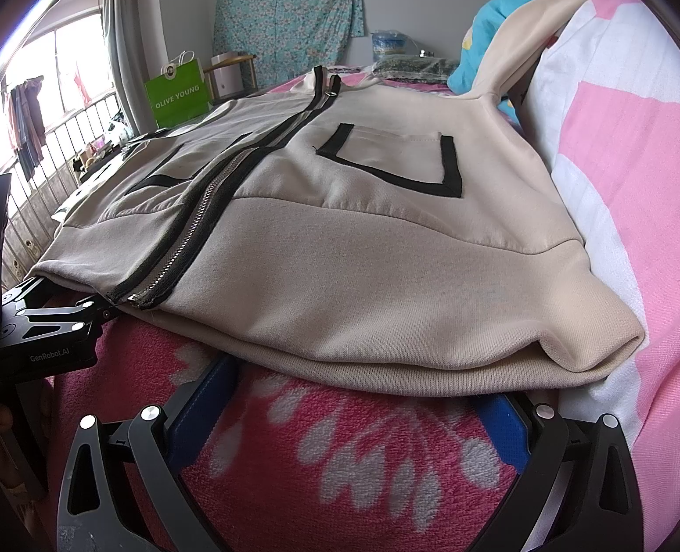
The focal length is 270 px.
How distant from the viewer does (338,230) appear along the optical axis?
4.37 inches

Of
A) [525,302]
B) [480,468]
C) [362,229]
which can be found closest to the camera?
[480,468]

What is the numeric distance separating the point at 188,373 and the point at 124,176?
293mm

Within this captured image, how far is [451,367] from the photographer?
0.072 meters

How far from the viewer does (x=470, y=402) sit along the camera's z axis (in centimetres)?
7.8

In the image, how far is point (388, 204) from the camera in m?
0.123

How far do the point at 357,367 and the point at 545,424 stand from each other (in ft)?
0.189

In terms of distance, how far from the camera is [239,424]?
0.256ft

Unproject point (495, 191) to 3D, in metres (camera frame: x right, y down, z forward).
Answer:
(0.097, -0.053, 0.142)

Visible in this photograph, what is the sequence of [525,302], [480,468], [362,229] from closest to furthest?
[480,468]
[525,302]
[362,229]

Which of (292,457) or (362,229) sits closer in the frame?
(292,457)

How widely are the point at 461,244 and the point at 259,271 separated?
0.086 meters

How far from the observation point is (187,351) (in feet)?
0.311

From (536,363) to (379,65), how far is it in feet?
2.475

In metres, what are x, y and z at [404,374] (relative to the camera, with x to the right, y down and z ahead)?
(0.020, 0.030, 0.077)

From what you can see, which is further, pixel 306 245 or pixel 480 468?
pixel 306 245

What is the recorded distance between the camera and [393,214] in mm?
120

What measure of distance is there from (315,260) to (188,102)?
958mm

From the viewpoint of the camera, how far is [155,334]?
0.325ft

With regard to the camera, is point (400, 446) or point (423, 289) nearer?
point (400, 446)

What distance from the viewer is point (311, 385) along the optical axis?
0.286 feet

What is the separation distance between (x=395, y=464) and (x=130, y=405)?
0.348 feet

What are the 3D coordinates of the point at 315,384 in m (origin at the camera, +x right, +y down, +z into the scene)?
(-0.009, 0.037, 0.087)
